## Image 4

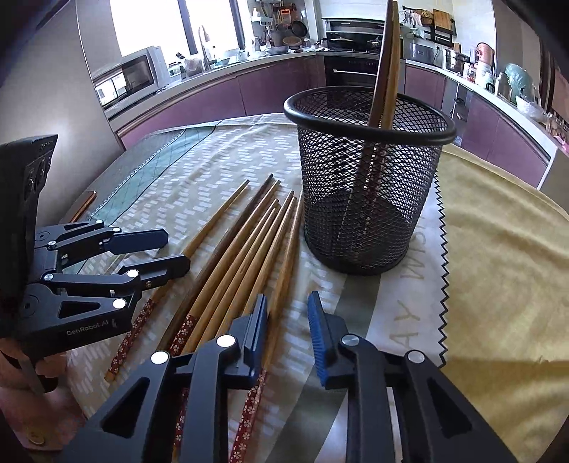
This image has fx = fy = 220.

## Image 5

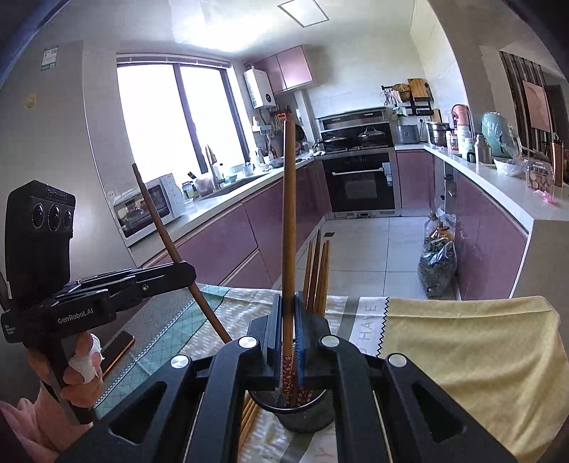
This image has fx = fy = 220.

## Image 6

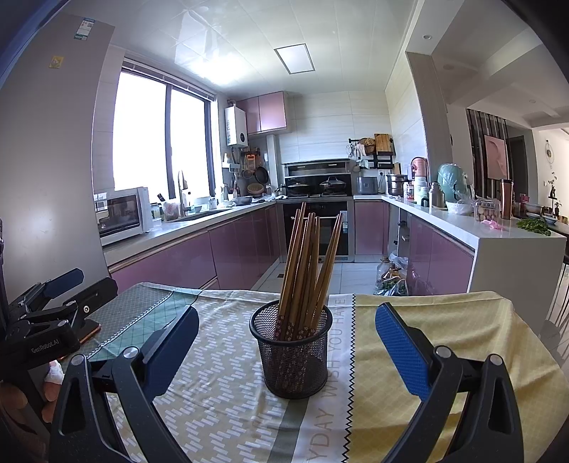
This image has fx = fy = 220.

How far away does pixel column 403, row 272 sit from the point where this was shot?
~1432 mm

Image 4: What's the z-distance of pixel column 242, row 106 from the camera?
~1017 mm

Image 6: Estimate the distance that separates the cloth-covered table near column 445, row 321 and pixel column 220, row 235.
~1376 mm

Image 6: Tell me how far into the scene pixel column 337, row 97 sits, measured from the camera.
~2460 mm

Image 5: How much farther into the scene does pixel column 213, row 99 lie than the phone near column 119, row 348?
~1505 mm

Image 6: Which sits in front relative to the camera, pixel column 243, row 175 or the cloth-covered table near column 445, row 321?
the cloth-covered table near column 445, row 321

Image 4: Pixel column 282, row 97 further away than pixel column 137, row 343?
yes

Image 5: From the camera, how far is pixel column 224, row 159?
~2121 mm

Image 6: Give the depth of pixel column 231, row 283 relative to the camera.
~1579 mm

